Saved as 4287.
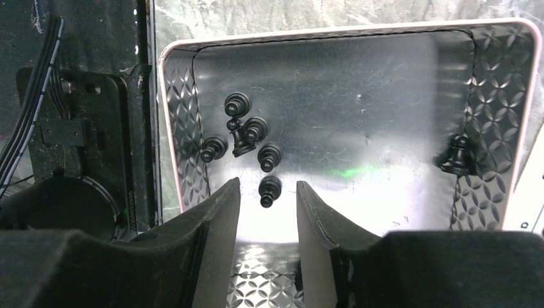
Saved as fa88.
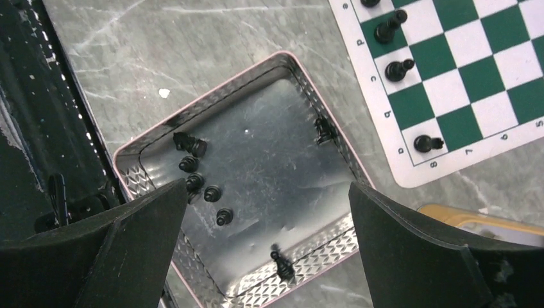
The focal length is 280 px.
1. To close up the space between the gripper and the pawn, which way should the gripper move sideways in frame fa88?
Right
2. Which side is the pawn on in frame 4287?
Right
